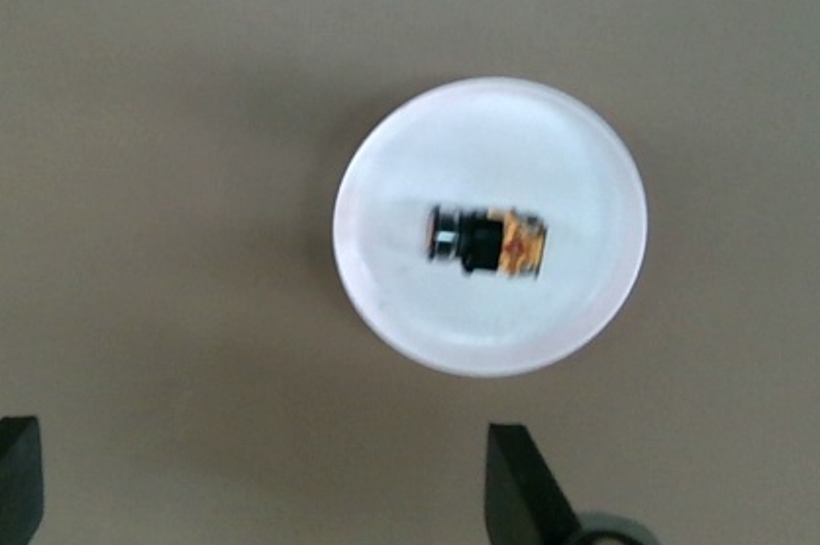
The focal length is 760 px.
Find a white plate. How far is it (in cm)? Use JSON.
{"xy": [483, 142], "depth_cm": 45.3}
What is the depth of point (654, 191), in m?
0.46
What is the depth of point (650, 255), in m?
0.46
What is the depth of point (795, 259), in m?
0.46
